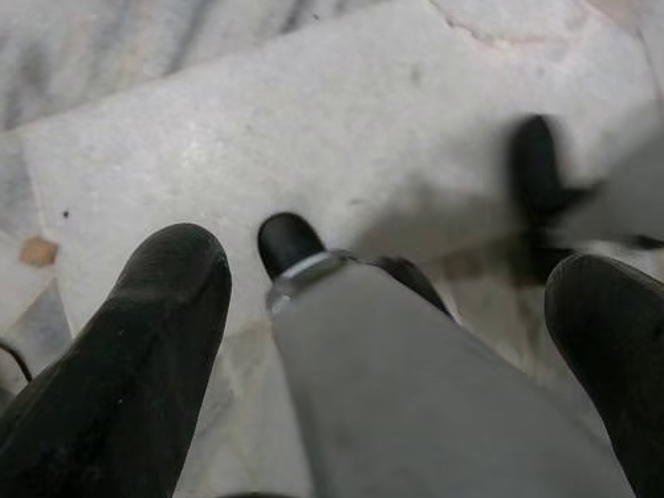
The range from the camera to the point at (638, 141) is 62.0 centimeters.
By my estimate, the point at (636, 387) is 7.8 centimeters from the camera.
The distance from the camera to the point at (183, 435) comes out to 8.3 centimeters.
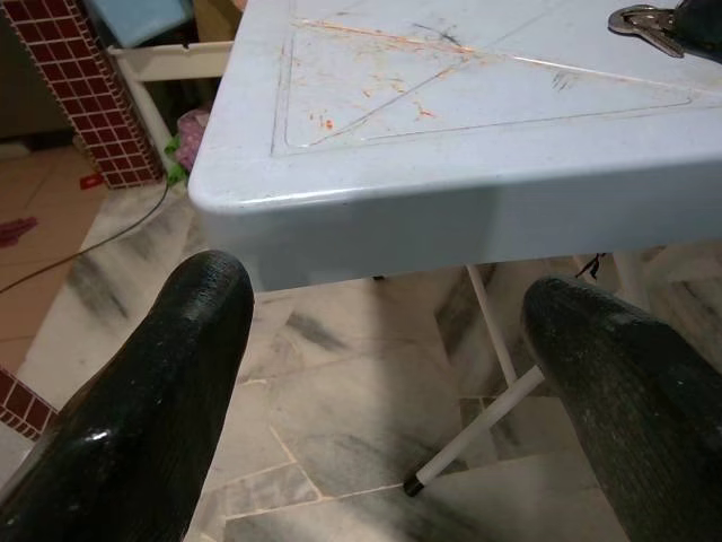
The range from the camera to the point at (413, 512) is 77.5 centimeters.
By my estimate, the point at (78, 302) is 115.6 centimeters from the camera.
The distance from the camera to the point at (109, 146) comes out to 137.4 centimeters.
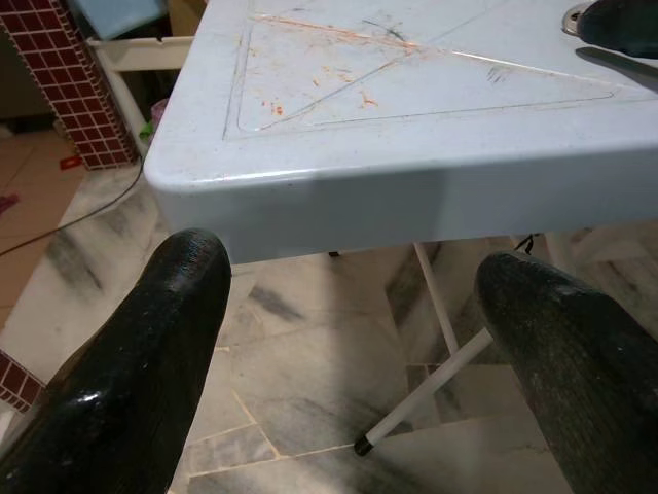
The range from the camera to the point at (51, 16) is 111.7 centimeters.
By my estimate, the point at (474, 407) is 83.6 centimeters from the camera.
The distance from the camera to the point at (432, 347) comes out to 92.3 centimeters.
